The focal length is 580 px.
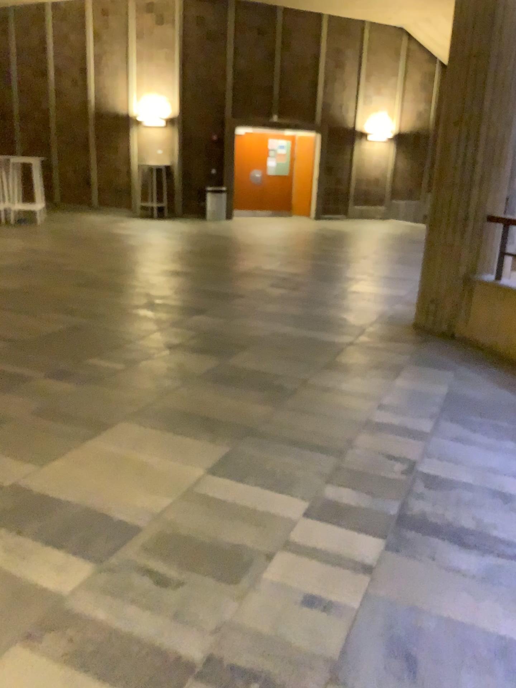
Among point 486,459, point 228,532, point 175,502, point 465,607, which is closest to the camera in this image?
point 465,607

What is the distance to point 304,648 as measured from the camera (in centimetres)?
149

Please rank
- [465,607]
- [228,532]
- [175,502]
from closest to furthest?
[465,607] → [228,532] → [175,502]

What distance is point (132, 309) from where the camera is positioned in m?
4.77

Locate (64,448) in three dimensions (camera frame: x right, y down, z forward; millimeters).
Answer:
(-826, 482, 2477)

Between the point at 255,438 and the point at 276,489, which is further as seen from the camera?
the point at 255,438

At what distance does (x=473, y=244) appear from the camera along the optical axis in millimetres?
4242

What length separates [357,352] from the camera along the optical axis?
3.89 metres

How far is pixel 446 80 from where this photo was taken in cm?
419

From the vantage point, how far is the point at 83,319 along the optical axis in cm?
443

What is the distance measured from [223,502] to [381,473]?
0.68 m

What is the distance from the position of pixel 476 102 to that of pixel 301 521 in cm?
333

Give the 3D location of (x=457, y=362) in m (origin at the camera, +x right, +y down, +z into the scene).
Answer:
(1.32, 0.17, 3.82)

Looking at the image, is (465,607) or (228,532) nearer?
(465,607)

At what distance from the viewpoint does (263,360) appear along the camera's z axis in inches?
145

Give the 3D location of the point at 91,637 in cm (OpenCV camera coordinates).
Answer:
(-43, 77, 149)

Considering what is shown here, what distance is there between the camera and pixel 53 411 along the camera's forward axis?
2840mm

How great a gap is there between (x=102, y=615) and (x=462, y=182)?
375 centimetres

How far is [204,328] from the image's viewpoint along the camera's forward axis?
4316 millimetres

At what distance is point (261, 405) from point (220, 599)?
1.42m

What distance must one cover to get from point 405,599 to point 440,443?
1.08 meters

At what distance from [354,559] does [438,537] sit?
1.08ft

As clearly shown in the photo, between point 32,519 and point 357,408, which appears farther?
point 357,408
